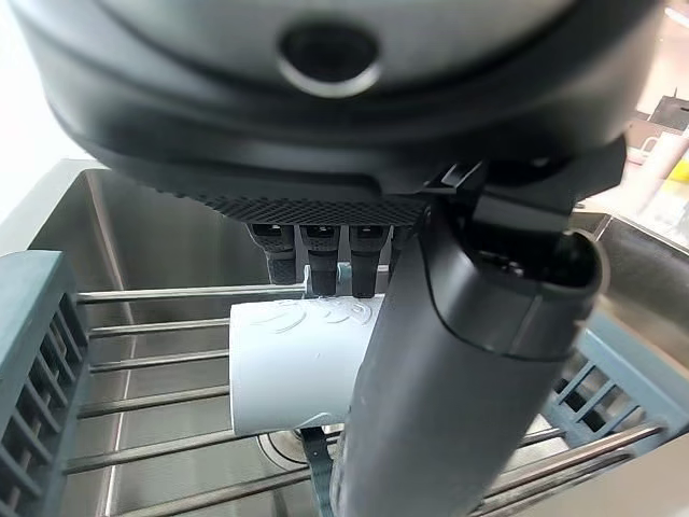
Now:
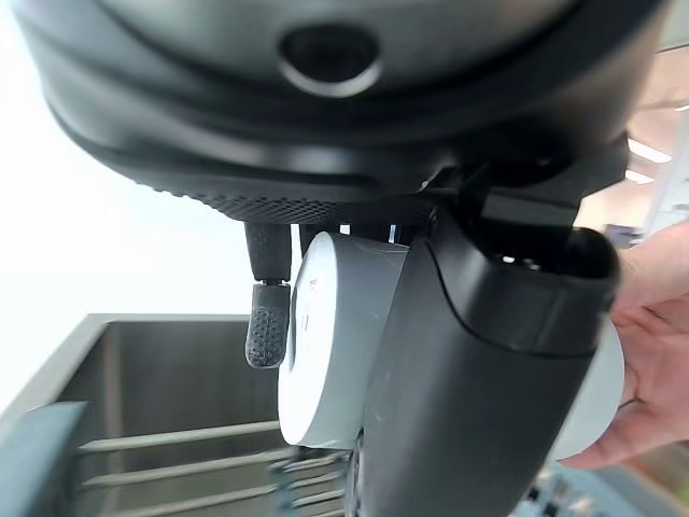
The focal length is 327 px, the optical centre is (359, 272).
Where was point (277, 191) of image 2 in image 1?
on the gripper
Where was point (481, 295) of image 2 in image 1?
on the gripper
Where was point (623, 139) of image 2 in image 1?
on the gripper
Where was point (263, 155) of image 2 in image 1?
on the gripper
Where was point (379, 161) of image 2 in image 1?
on the gripper
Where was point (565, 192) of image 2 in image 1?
on the gripper
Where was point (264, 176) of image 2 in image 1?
on the gripper
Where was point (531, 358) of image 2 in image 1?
on the gripper
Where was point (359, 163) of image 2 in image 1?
on the gripper
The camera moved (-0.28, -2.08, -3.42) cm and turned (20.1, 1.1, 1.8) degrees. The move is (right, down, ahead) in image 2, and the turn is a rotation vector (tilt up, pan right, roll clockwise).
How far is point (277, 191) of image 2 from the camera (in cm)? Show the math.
Match in image 1: it moves with the camera, so can't triangulate
Estimated depth ~ 6.8 cm
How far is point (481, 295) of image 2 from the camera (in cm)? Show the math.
Match in image 1: it moves with the camera, so can't triangulate
Estimated depth ~ 6.2 cm
